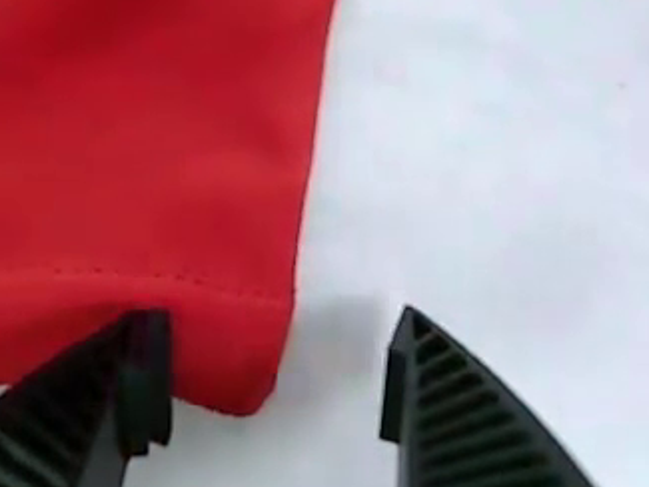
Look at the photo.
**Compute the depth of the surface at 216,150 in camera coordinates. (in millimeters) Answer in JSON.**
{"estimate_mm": 118}

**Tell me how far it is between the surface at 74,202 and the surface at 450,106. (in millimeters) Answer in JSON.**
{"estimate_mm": 51}

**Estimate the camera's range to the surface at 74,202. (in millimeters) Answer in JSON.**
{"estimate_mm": 119}

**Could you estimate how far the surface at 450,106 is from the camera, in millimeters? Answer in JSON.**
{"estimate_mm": 120}

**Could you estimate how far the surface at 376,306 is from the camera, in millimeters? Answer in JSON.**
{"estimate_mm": 132}

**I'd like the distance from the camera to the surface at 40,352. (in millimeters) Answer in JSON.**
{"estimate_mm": 125}

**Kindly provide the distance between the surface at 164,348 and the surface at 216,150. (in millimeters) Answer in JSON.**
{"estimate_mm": 28}

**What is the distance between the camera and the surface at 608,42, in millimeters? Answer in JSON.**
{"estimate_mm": 119}

